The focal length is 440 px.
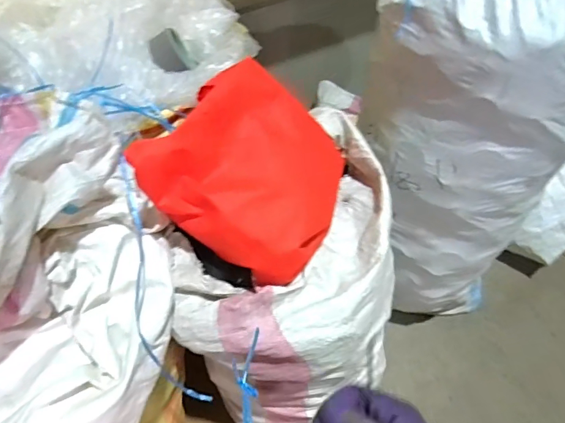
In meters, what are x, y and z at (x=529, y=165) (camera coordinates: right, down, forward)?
(0.449, -0.084, 0.838)

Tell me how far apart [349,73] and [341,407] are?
1.502m

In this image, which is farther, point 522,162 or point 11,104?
point 522,162

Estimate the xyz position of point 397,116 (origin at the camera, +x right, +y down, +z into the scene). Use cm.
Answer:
(22.1, -18.4, 86.8)

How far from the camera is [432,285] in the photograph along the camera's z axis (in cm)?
113.4

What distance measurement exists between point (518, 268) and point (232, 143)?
128.7cm

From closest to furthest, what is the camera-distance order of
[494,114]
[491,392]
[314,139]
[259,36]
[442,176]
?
[314,139]
[494,114]
[442,176]
[491,392]
[259,36]

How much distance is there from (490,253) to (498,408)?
1.482ft

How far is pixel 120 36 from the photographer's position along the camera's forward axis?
2.485 ft

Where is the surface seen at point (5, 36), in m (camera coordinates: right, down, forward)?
(-0.540, -0.342, 0.818)

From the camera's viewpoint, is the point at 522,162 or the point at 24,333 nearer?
the point at 24,333

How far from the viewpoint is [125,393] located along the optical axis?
0.554 metres

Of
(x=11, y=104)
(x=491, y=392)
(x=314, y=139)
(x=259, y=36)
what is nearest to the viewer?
(x=11, y=104)

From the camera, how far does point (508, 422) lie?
46.64 inches

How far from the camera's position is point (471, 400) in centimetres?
121.9

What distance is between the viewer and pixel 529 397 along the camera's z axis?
4.084ft

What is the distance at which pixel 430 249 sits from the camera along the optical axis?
41.74 inches

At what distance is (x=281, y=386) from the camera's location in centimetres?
79.6

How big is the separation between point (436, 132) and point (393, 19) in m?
0.217

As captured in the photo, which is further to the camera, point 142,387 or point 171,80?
point 171,80

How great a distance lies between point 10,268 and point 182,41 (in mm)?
661

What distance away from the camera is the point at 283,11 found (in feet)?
4.837

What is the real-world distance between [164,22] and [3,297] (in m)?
0.615
